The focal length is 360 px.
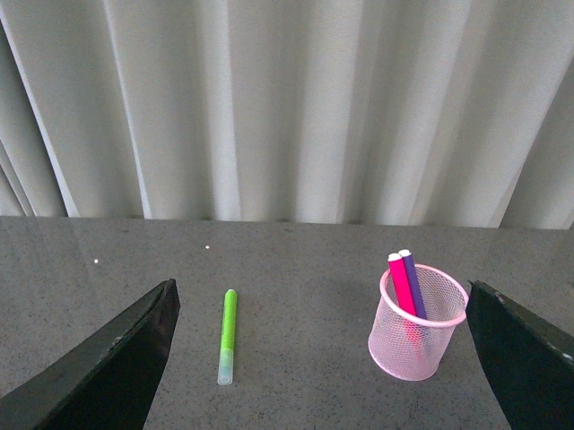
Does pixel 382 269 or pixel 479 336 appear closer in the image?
pixel 479 336

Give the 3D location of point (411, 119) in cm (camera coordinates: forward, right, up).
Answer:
(56.3, 19.6, 15.9)

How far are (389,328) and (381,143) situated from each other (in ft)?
1.166

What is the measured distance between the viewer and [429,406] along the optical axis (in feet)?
1.201

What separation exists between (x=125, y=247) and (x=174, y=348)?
0.763 ft

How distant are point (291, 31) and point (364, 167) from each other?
261mm

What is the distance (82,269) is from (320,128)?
0.420m

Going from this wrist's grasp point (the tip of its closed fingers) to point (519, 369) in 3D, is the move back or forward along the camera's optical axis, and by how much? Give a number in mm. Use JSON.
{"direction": "back", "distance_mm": 22}

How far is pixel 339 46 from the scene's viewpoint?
494mm

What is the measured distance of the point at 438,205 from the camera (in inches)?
27.28

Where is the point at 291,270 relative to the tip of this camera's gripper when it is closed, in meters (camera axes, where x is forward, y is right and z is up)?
(0.440, -0.002, -0.054)

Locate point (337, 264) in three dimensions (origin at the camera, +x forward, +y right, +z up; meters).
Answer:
(0.561, 0.079, -0.069)

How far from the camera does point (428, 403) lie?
0.369 meters

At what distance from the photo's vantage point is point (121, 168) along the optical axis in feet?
2.093

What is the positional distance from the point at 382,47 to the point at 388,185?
9.05 inches

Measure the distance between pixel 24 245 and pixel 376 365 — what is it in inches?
22.19

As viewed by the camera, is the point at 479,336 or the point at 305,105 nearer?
the point at 479,336

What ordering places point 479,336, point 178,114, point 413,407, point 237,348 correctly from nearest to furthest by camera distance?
1. point 479,336
2. point 413,407
3. point 237,348
4. point 178,114

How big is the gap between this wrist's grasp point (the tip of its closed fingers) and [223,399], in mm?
316

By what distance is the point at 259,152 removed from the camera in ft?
1.928

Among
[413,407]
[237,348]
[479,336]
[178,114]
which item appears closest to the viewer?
[479,336]

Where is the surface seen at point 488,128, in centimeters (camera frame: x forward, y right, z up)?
(59.0, 33.5, 15.3)

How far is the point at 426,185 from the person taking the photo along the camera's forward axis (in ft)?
2.085

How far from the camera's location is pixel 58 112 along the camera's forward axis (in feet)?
1.750

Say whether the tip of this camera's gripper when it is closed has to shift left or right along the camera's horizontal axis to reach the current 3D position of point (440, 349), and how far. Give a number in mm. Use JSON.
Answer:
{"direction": "right", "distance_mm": 151}

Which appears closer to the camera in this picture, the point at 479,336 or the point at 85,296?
the point at 479,336

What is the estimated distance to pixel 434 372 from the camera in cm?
39.9
